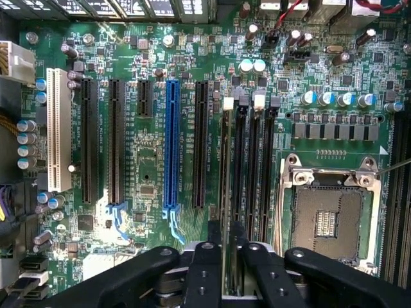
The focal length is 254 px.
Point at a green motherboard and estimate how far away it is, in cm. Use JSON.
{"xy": [154, 167], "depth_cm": 18.7}
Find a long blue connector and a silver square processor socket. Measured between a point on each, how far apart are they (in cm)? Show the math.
Long blue connector: at (172, 143), depth ≈ 17.8 cm
Silver square processor socket: at (330, 212), depth ≈ 18.6 cm
Offset in the image plane ≈ 12.7 cm
Depth offset = 18.6 - 17.8 = 0.8 cm
Straight-line distance = sqrt(offset in the image plane^2 + depth offset^2) = sqrt(12.7^2 + 0.8^2) = 12.7 cm
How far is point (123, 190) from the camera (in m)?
0.186
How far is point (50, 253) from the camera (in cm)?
19.4
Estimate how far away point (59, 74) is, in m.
0.168
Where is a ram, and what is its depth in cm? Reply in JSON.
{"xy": [226, 167], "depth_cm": 18.3}
